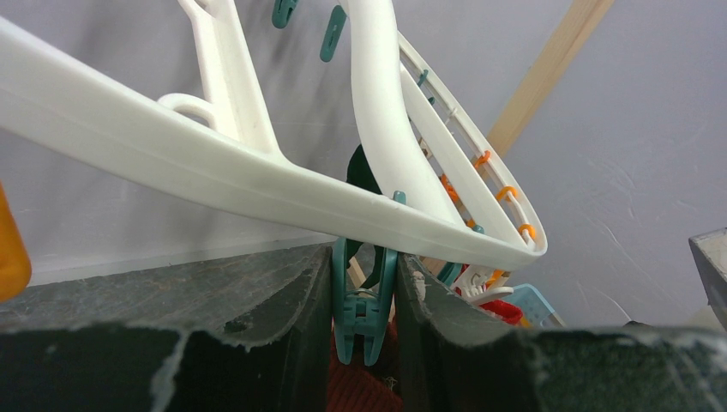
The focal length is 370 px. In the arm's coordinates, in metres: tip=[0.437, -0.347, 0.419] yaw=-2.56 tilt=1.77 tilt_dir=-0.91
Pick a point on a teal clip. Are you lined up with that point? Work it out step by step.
Teal clip: pixel (359, 311)
Where the gripper would land if lowered straight down: (364, 253)
Gap right in the image ≈ 0.000 m
Gap up in the image ≈ -0.024 m
Image right, in the arm's axes = (cos(yaw), sin(yaw)) = (cos(-2.56), sin(-2.56)) = (-0.836, -0.549)
Image up, in the arm's axes = (-sin(yaw), cos(yaw)) = (0.549, -0.836)
Move = gap right · image right + gap up · image up = 0.000 · (-0.836, -0.549) + (-0.024) · (0.549, -0.836) = (-0.013, 0.020) m
Target = tip + move = (0.437, -0.347) + (-0.013, 0.020) = (0.424, -0.327) m
Length of the move = √((-0.013)² + 0.020²) = 0.024 m
Lined up (within 0.02 m)? 0.024 ≥ 0.02, so no
